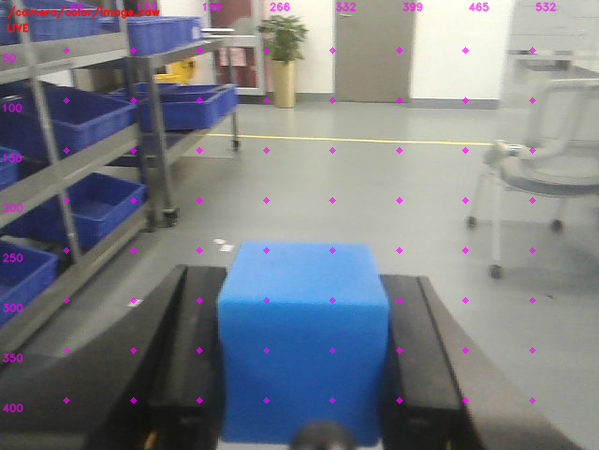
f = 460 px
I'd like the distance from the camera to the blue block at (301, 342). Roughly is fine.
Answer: 0.1 m
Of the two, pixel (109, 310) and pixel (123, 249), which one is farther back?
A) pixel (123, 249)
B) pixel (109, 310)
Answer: A
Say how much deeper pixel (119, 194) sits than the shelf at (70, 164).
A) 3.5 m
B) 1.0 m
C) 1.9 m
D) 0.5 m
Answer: D
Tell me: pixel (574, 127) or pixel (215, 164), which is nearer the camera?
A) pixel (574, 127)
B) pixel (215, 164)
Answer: A
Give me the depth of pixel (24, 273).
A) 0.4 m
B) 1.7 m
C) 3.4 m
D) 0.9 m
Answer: B
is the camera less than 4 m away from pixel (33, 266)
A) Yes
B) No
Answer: A
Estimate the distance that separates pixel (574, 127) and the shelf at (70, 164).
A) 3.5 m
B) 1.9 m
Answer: B
